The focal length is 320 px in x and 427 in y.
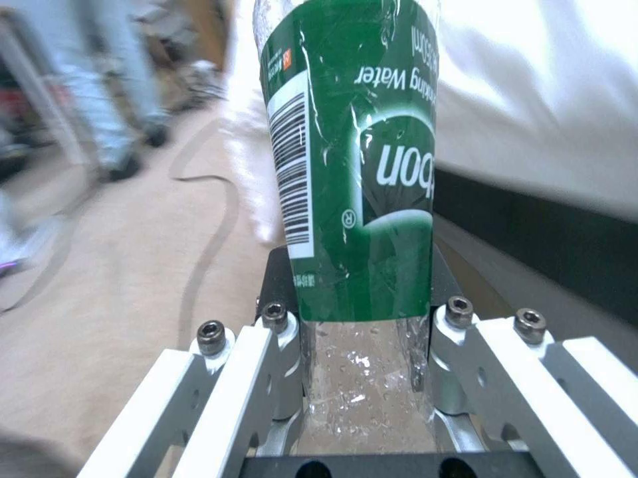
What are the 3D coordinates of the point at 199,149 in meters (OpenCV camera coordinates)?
(-0.621, -0.339, 1.660)

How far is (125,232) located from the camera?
1325mm

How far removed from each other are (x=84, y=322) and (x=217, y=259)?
0.45 m

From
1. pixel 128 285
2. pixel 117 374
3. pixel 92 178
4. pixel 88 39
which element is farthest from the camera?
pixel 92 178

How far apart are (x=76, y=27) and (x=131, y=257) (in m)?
0.83

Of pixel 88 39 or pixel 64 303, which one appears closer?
pixel 64 303

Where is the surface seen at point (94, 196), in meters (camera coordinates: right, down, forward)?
(-1.172, -0.160, 1.667)

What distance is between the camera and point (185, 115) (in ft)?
6.85

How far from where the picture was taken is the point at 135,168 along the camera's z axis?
1.75 meters

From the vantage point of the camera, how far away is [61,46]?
4.311 feet

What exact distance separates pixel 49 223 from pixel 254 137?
142.9 centimetres

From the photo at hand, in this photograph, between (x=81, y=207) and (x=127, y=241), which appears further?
(x=81, y=207)

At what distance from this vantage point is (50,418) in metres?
0.81

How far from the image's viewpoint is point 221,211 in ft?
3.96

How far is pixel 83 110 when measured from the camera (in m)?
1.41

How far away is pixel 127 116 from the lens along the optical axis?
1729 mm

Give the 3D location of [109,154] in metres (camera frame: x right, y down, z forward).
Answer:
(-0.990, -0.293, 1.508)

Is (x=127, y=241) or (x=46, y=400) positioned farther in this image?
(x=127, y=241)

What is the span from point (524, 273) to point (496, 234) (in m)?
0.05

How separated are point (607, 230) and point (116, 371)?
102.1cm

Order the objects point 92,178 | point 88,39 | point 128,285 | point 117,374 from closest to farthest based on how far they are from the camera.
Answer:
point 117,374 < point 128,285 < point 88,39 < point 92,178

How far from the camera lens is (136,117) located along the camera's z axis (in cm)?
173.7

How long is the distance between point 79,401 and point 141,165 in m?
1.17
